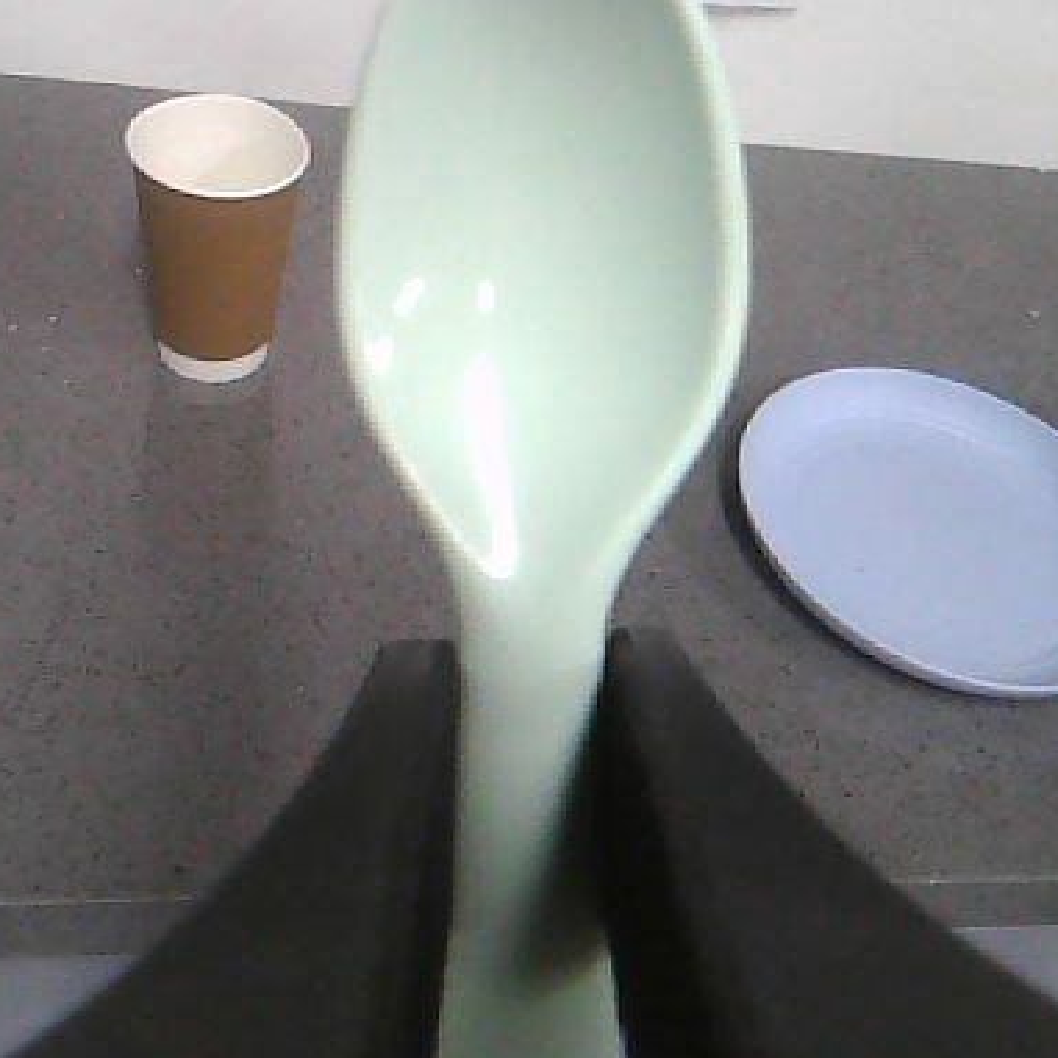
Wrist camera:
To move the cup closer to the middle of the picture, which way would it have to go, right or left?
right
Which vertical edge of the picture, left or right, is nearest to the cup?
left
